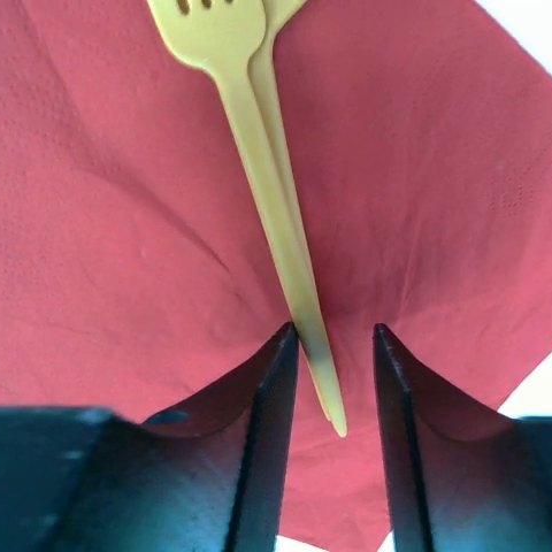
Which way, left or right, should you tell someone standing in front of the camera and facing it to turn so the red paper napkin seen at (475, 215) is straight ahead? Left
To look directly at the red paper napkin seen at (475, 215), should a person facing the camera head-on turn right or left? Left
